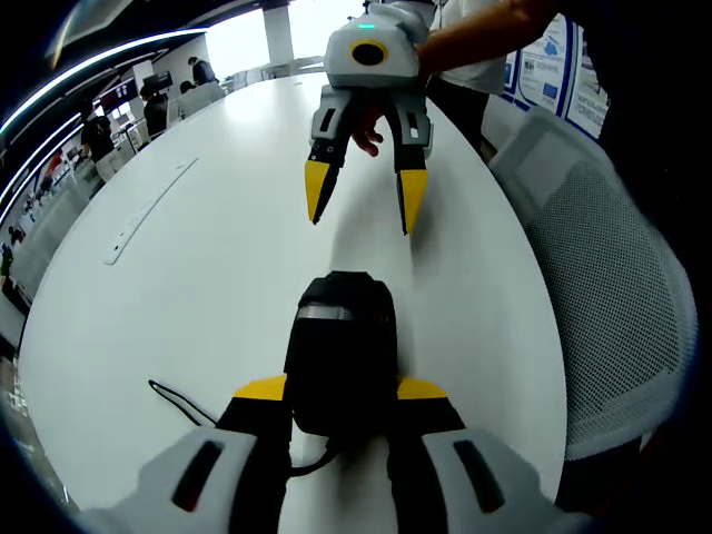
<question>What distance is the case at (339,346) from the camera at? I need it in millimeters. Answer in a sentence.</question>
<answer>The distance from the camera to the case at (339,346) is 83 millimeters.</answer>
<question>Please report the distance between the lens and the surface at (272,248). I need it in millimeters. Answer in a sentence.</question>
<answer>The depth of the surface at (272,248) is 222 millimeters.</answer>
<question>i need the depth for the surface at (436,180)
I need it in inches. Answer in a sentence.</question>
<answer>Measured from the camera, the surface at (436,180) is 11.3 inches away.</answer>
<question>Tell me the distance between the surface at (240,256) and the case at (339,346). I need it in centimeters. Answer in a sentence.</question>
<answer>From the surface at (240,256) to the case at (339,346) it is 17.6 centimeters.</answer>
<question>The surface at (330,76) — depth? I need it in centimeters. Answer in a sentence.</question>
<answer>The distance between the lens and the surface at (330,76) is 14.2 centimeters.</answer>
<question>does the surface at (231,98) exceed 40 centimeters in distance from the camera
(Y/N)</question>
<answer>Y</answer>
